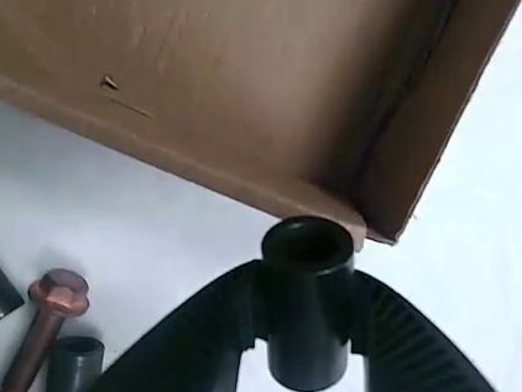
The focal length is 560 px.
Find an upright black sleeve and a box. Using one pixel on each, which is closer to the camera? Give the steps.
Upright black sleeve: at (307, 304), depth ≈ 11.7 cm
Box: at (226, 43), depth ≈ 18.5 cm
Comparison: 11.7 < 18.5
Closer: upright black sleeve
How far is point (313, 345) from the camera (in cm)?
12.4
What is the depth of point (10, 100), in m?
0.128
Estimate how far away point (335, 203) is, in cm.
16.8
